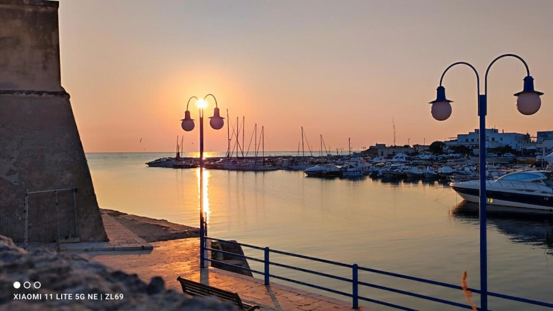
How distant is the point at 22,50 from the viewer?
544 inches

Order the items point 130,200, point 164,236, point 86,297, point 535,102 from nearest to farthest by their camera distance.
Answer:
point 86,297 → point 535,102 → point 164,236 → point 130,200

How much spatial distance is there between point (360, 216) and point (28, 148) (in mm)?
27004

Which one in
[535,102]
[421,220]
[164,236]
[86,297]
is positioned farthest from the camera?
[421,220]

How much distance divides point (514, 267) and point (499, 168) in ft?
158

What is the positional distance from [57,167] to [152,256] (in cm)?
424

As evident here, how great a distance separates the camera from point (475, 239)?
26469 mm

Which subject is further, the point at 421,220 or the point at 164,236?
the point at 421,220

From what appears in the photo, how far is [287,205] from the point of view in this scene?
44094 millimetres

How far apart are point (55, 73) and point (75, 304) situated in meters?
14.8

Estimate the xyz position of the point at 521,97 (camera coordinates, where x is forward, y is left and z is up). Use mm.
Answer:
(6500, -3534, 842)

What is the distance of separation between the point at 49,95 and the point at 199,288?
9649 millimetres

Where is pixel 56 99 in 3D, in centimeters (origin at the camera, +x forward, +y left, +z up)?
(1437, 702, 178)

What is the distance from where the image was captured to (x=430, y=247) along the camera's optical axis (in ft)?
78.3

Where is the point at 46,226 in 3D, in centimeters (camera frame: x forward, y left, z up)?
(1382, 706, -218)

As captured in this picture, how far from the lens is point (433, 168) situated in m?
78.4

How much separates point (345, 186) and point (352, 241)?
1466 inches

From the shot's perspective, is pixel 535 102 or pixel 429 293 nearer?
pixel 535 102

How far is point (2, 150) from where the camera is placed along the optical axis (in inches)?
537

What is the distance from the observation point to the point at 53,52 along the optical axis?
14180 millimetres

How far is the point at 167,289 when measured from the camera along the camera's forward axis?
1567 millimetres

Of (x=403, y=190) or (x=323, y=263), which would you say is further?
(x=403, y=190)

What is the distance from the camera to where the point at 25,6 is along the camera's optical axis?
45.3 feet
